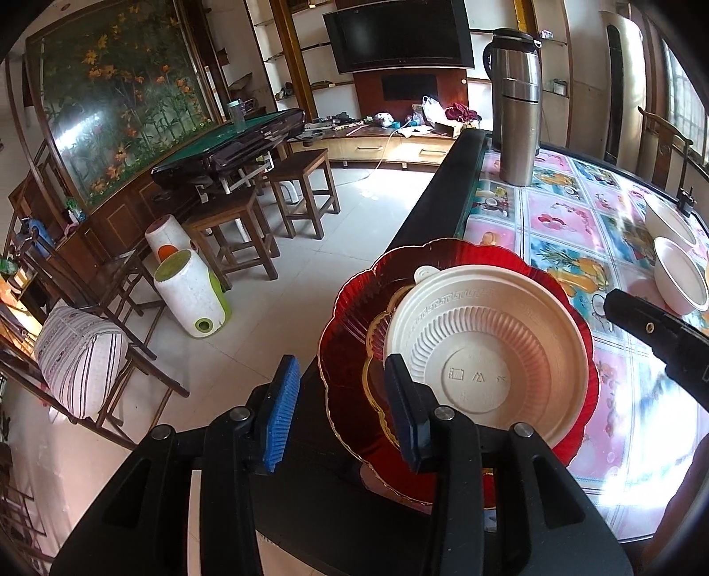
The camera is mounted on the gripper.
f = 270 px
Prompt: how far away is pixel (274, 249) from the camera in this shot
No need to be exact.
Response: 1.6 m from the camera.

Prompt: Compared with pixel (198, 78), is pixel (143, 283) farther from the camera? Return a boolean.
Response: false

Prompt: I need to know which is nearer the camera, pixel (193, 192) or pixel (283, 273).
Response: The nearer one is pixel (283, 273).

